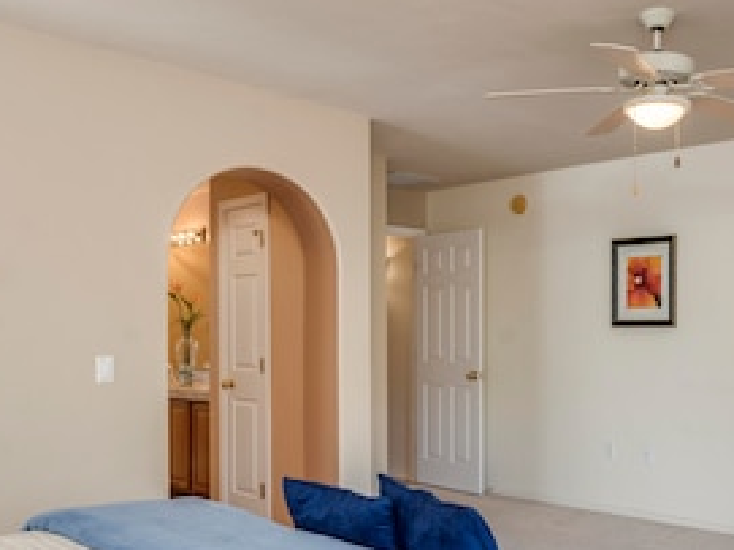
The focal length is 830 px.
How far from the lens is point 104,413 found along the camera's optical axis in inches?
152

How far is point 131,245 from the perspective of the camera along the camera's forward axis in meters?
3.96

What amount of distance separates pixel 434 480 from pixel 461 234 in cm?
205

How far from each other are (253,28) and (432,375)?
3.96 meters

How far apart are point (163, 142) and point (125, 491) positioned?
1.58 meters

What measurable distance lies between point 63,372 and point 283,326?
1526 millimetres

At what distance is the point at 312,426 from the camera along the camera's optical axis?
4859 millimetres

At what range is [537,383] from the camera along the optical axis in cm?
613

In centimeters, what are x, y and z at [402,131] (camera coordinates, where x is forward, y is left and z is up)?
(510, -24, 84)

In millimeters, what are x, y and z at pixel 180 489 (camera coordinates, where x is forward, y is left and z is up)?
(6322, 1321, -1585)

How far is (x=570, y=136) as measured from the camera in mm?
5003

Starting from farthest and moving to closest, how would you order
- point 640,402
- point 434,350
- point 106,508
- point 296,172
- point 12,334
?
point 434,350, point 640,402, point 296,172, point 12,334, point 106,508

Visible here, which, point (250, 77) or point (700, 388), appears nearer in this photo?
point (250, 77)

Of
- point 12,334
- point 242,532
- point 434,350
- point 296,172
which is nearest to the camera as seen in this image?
point 242,532

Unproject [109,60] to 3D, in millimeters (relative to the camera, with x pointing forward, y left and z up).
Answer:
(3966, 1057, 896)

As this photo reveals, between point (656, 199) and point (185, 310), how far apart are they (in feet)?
12.8

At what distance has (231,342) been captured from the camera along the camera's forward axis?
5.51m

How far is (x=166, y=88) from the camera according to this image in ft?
13.5

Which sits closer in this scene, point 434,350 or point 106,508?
point 106,508

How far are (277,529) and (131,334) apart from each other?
186 centimetres

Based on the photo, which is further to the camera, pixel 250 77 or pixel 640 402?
pixel 640 402

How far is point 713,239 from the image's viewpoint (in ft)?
16.6

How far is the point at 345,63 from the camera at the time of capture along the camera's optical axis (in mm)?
3894
